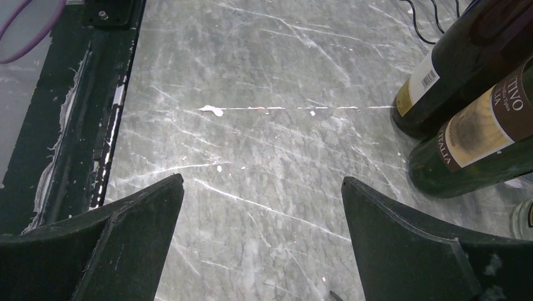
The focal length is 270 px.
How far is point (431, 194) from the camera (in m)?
0.32
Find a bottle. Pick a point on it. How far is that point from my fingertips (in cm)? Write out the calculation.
Where the fingertips would meet: pixel (260, 183), depth ~ 14.9 cm
Bottle: pixel (476, 155), depth ~ 22.9 cm
Ahead = object depth - fingertip depth = 22.9 - 14.9 = 8.0 cm
Right of the fingertips ~ 18.0 cm
Down from the fingertips ~ -1.4 cm
Straight-line distance = sqrt(ahead**2 + right**2 + down**2) = sqrt(8.0**2 + 18.0**2 + (-1.4)**2) = 19.7 cm
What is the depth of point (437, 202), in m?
0.32
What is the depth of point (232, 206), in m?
0.32
